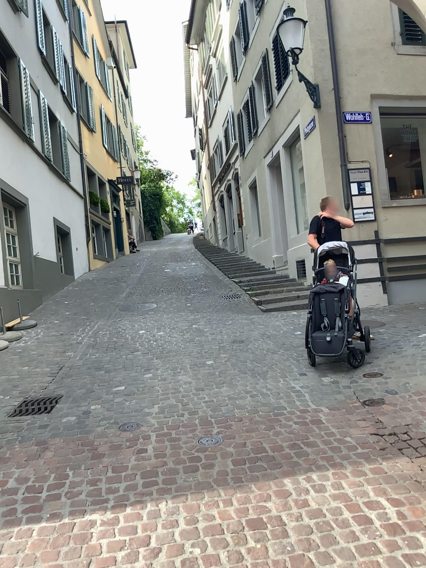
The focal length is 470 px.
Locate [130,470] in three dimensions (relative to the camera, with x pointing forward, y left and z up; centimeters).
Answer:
(294, 51, -120)

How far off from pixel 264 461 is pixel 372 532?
860 mm

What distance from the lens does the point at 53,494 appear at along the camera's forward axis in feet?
8.89

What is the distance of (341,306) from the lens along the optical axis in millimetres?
4949

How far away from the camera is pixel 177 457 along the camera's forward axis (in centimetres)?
308

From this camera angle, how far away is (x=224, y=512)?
8.04 ft

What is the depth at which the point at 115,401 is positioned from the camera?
13.8 feet

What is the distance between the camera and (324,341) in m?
4.72

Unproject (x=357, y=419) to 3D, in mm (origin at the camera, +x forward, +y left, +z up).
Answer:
(3553, -1091, -1063)

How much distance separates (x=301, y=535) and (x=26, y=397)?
3209mm

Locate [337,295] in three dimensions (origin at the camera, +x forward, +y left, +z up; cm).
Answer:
(492, -130, -18)

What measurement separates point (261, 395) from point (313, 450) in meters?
1.07

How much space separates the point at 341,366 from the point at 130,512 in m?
2.81

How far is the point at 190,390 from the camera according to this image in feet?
14.2

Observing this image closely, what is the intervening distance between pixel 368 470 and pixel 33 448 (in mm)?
2237

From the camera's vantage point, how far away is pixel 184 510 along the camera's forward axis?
2494 millimetres

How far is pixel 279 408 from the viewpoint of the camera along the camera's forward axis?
12.6 feet
